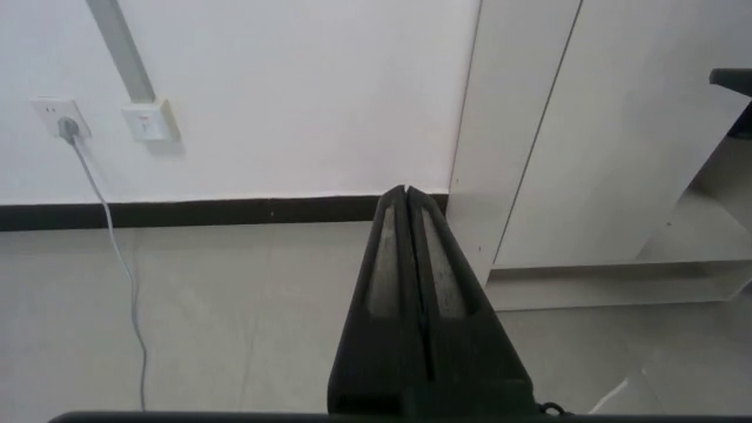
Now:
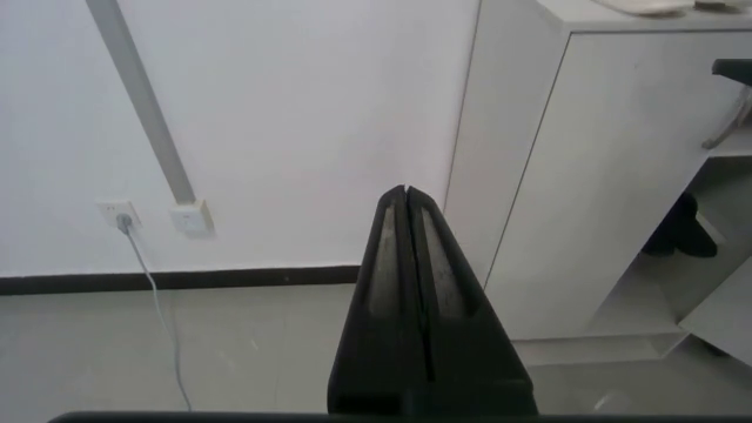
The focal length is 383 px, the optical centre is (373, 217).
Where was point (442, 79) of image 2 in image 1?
out of view
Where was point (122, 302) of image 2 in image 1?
[74, 242]
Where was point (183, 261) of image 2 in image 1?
[146, 188]
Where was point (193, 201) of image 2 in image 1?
[152, 99]
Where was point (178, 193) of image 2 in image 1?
[132, 86]
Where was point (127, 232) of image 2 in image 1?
[73, 143]
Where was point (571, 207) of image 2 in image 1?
[650, 23]
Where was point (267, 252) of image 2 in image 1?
[247, 176]
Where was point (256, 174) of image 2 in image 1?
[229, 60]
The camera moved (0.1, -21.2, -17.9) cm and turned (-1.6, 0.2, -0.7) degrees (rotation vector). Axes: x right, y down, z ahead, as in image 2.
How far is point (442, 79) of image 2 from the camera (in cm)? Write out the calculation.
In image 1: out of view, so can't triangulate
Estimated depth ≈ 74.8 cm
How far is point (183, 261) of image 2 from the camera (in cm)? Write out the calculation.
In image 1: (146, 188)
Lens distortion: small
Without the rotation = (146, 188) rotated by (1.6, -0.2, 0.7) degrees = (144, 174)
Shift in y = 174 − 261 = -87 px
Pixels from centre = 174 − 217 = -43 px
Depth = (focal length × move down − pixels from centre × move ahead) ÷ shift = (383 × (-21.2) − (-43) × (-17.9)) ÷ (-87) = (-8119.6 − 769.7) ÷ (-87) = -8889.3 ÷ (-87) = 102.2 cm
